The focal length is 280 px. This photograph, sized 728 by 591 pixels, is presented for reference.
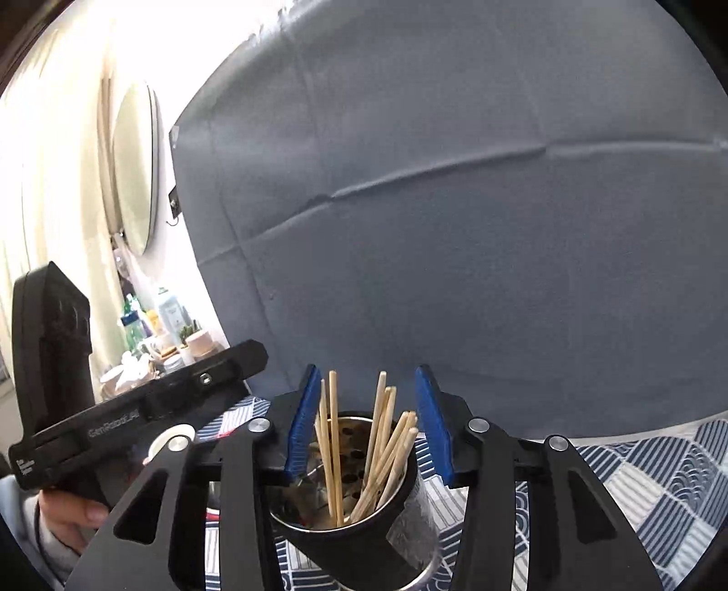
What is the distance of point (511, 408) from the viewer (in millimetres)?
261

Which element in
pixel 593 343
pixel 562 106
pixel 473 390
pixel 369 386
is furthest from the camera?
pixel 369 386

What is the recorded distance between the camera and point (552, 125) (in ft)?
0.481

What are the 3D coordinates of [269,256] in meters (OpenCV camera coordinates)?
(-0.126, -0.063, 0.360)

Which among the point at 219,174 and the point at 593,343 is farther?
the point at 219,174

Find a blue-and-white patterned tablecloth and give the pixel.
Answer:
[659, 473]

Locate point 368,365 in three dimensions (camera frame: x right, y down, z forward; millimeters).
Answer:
(7, 78, 343)

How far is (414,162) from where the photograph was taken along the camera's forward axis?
219mm

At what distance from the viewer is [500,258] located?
21.4cm

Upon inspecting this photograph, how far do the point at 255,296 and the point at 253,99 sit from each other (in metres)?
0.294

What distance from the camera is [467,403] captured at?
289 mm

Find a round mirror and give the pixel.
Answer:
(134,167)

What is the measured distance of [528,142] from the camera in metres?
0.164

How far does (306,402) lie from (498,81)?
0.843ft

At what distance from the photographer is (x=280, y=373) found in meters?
0.465

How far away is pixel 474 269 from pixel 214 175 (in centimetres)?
40.0

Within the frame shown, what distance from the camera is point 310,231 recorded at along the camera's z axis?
30.5cm

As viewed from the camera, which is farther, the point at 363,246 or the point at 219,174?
the point at 219,174

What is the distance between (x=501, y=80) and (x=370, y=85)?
122mm
